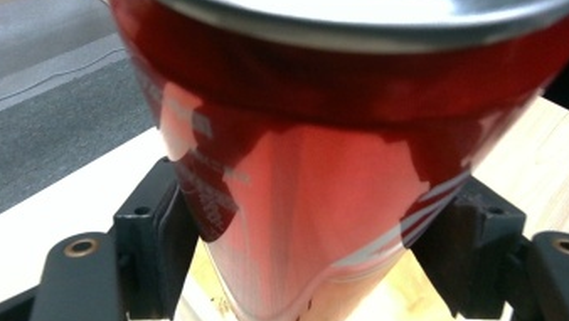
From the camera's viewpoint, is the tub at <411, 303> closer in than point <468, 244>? no
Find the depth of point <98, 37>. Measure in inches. approximately 64.5 in
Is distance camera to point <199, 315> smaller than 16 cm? no
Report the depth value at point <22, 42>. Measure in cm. approximately 158.5 cm
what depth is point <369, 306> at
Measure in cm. approximately 30.9 cm
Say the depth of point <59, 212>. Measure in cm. approximately 35.9 cm
